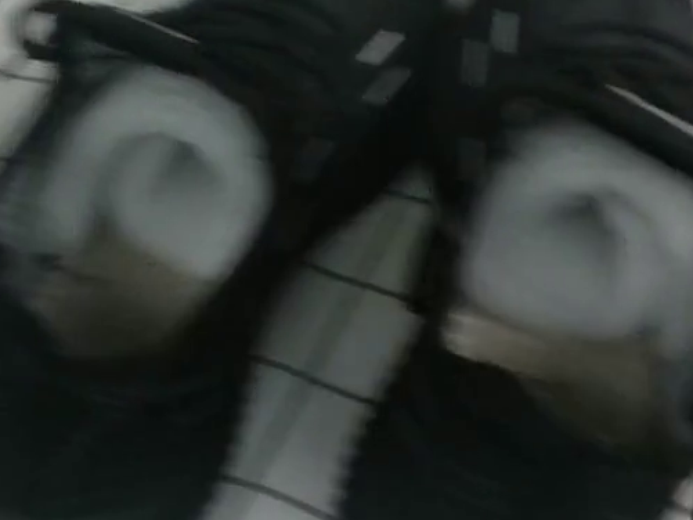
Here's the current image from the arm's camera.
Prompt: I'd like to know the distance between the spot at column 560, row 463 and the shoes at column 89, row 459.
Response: 11 centimeters

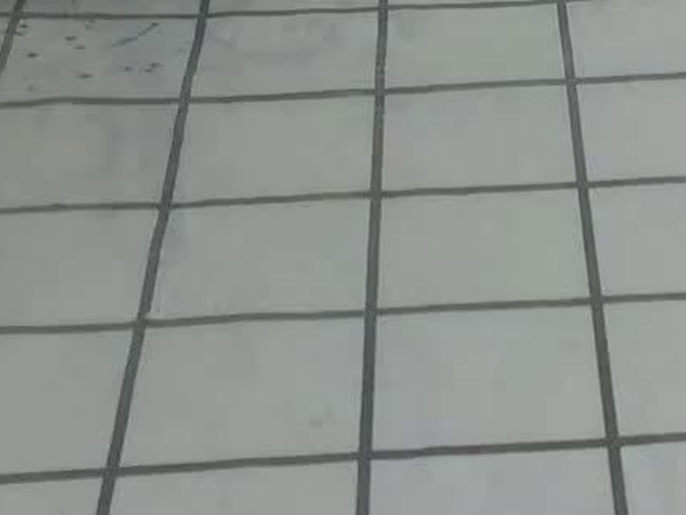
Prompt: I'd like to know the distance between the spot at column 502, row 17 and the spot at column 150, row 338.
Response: 14 centimeters

